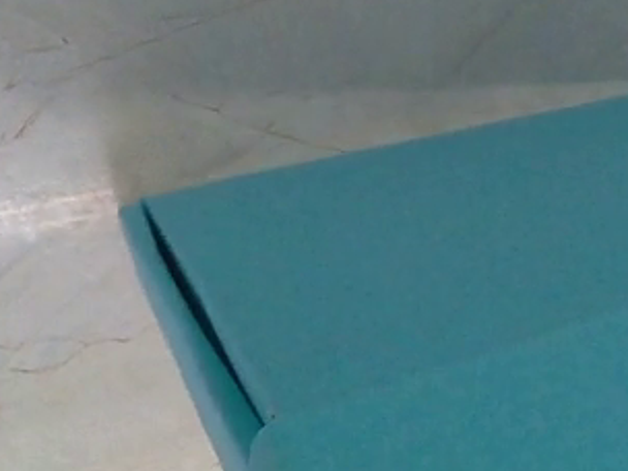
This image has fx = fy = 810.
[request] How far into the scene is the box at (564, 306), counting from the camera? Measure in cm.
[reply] Roughly 12.7 centimeters.
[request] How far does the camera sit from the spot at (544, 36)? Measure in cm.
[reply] The depth is 23.6 centimeters.
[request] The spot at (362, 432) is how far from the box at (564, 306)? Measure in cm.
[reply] roughly 4.3 centimeters
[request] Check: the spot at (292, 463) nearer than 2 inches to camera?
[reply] No.
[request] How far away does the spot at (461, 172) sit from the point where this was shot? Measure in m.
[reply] Its depth is about 0.204 meters.
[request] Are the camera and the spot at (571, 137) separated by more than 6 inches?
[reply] Yes.
